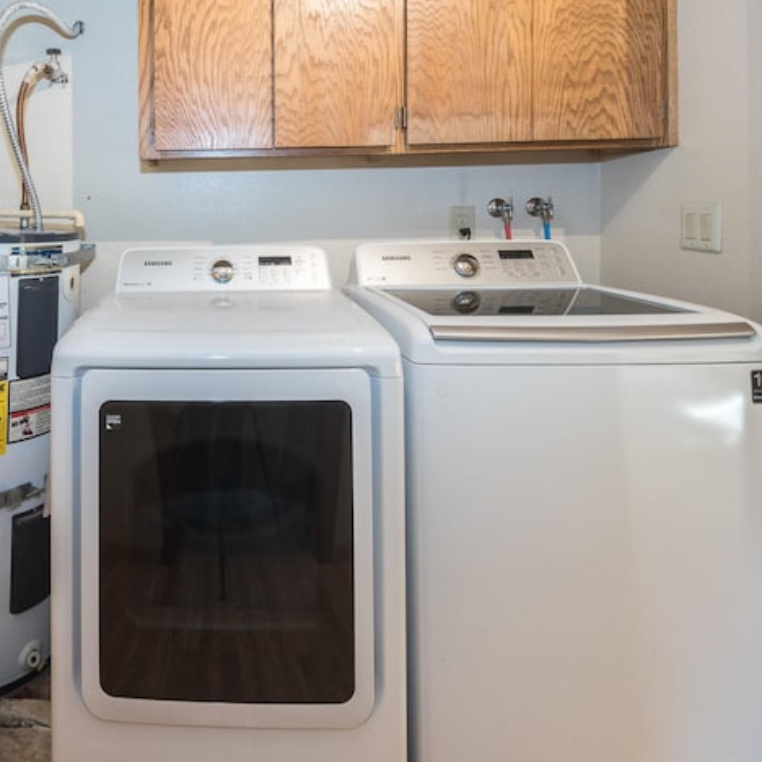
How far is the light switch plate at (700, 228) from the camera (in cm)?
155.9
